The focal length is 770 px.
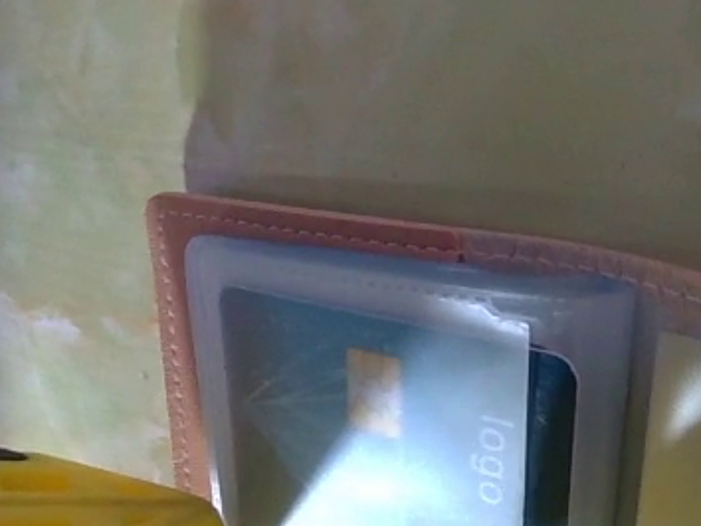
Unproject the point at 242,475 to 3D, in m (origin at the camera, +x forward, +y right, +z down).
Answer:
(0.119, -0.016, 0.033)

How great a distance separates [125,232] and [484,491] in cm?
8.8

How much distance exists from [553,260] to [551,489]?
0.027m

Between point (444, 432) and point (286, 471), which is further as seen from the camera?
point (286, 471)

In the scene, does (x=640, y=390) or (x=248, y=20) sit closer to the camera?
(x=640, y=390)

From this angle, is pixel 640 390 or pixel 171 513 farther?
pixel 171 513

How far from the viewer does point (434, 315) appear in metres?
0.089

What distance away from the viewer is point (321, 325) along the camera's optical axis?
10.2 cm

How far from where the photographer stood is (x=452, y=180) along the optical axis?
0.101 meters

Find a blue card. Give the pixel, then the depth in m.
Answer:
(395,441), 0.096 m

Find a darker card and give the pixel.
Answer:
(551, 463)

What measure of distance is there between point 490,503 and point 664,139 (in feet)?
0.151

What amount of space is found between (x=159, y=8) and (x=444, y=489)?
0.284 ft

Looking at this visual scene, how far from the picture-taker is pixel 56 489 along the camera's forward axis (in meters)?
0.123

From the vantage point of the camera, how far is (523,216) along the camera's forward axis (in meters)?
0.095

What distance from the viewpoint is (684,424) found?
0.082 meters

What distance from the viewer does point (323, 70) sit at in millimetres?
110

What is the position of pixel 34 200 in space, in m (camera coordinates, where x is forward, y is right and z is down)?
(0.164, -0.062, -0.012)

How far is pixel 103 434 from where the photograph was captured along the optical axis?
16.9 cm
